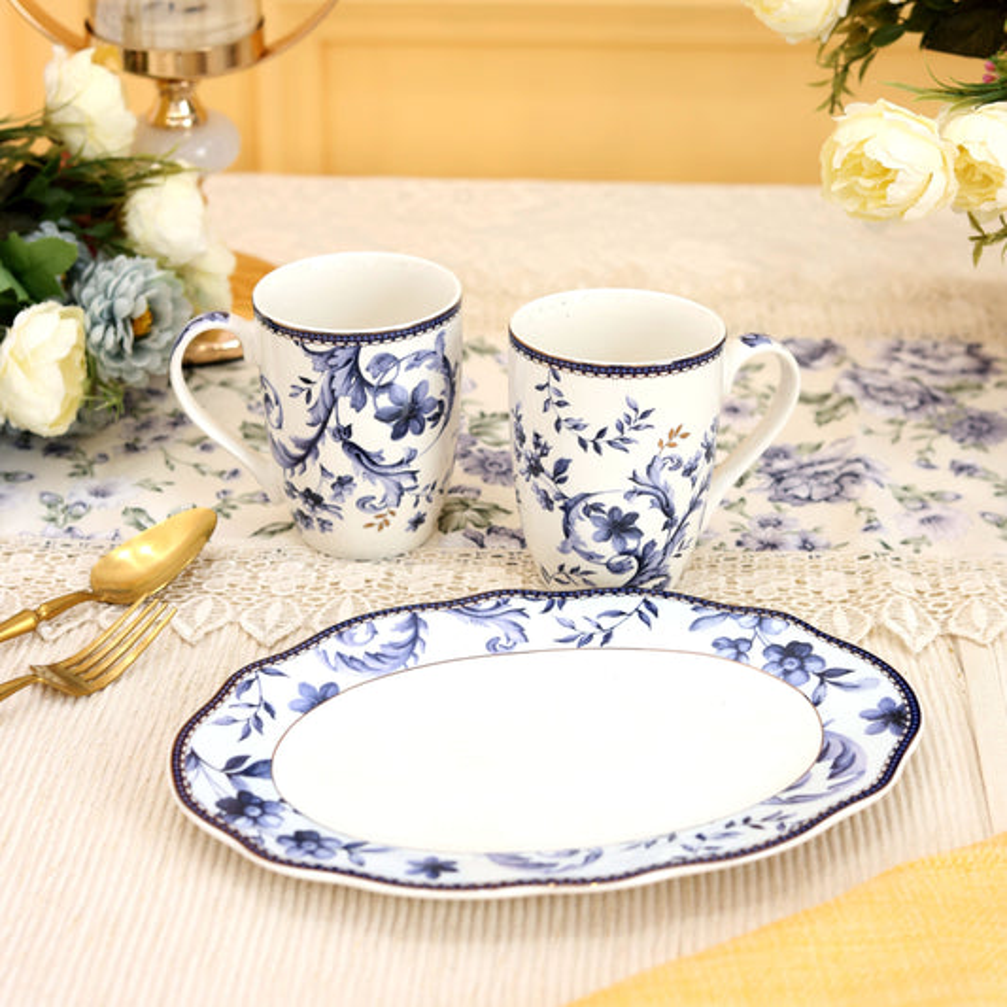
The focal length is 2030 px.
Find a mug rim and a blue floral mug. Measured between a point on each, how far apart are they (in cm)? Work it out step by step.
Mug rim: at (609, 363), depth ≈ 75.4 cm
Blue floral mug: at (348, 395), depth ≈ 79.8 cm
Offset across the image ≈ 10.1 cm
Depth offset = 79.8 − 75.4 = 4.4 cm
Straight-line distance = √(offset across the image² + depth offset²) = √(10.1² + 4.4²) = 11.0 cm
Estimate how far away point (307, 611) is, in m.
0.808
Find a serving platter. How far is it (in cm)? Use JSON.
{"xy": [545, 743], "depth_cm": 71.8}
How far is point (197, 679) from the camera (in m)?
0.766
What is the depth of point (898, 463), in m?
0.921
